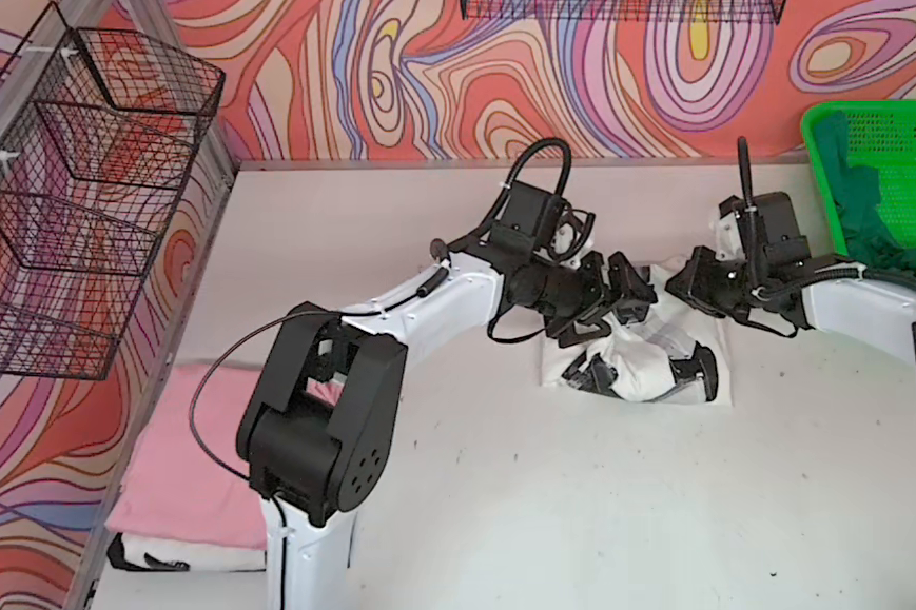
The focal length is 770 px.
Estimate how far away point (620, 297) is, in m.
0.842
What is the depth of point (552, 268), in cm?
84.5
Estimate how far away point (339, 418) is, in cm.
53.2
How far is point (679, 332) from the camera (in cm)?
99.6
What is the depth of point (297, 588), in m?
0.587
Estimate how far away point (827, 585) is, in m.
0.834
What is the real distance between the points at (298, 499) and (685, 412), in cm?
52.6
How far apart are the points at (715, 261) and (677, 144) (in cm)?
39.4
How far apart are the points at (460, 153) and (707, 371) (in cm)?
56.4
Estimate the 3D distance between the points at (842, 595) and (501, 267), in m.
0.517
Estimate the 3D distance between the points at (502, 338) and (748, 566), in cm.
36.5
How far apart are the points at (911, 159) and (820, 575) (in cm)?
69.2
